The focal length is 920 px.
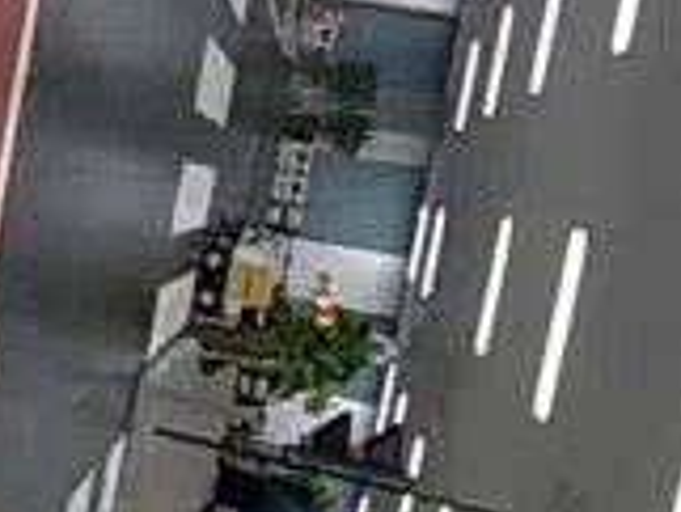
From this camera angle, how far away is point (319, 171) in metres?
15.277

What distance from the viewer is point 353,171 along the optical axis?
15310mm

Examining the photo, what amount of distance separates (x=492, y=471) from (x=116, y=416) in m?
3.097

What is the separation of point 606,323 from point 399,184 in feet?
32.422

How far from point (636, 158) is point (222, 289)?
4.319 metres

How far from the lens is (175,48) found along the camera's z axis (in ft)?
17.668

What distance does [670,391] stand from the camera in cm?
452.2

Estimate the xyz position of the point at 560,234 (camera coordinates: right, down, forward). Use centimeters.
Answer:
(149.1, -15.9, 695.8)

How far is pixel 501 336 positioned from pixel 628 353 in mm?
3086

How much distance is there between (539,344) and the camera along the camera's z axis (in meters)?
6.941

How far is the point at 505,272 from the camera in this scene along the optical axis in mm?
8478

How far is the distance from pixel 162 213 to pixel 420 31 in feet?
31.464

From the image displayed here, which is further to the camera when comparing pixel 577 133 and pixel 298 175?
pixel 298 175

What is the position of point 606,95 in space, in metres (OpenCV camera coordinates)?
(1.709, -1.076, 6.561)

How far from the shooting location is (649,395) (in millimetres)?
4733

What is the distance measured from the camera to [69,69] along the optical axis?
3457mm

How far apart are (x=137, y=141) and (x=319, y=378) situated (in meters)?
4.505

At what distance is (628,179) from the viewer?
573.5cm

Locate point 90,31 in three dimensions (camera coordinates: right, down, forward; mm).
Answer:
(-1027, -931, 3659)
